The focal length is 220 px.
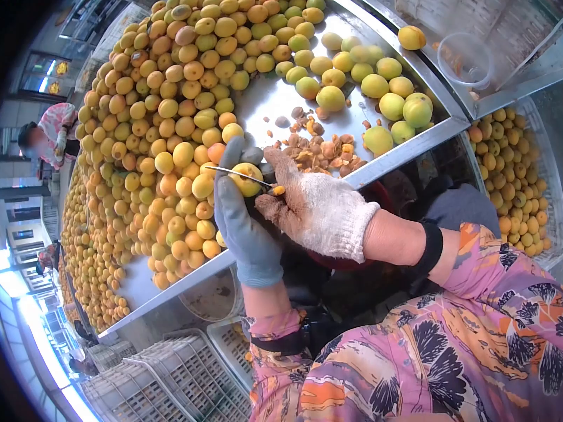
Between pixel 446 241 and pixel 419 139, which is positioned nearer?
pixel 446 241

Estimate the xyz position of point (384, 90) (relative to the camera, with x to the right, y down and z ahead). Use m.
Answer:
(0.158, -0.199, 0.281)

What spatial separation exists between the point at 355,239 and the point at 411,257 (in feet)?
0.206

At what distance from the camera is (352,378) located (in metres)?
0.172

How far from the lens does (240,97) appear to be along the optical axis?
411mm

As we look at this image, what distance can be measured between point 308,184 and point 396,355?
215mm

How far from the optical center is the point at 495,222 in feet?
0.620

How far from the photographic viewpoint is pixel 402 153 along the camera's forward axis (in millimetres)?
257

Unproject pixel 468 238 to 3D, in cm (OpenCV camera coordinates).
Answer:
(20.0, 2.9, 16.8)

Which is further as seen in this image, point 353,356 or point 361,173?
point 361,173

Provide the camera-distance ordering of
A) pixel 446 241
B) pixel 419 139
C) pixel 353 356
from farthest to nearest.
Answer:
pixel 419 139, pixel 353 356, pixel 446 241

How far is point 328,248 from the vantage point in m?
0.205

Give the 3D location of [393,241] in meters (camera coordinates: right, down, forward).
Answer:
(0.107, 0.029, 0.187)

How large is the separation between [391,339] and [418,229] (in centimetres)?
13.9

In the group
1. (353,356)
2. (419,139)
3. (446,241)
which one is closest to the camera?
(446,241)

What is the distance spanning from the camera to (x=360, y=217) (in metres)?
0.200

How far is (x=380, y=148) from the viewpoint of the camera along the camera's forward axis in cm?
28.4

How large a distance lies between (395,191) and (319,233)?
531 mm

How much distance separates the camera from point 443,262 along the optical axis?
0.173m

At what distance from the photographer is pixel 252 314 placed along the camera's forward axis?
256mm

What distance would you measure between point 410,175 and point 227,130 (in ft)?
1.858

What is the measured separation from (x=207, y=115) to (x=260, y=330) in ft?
1.258
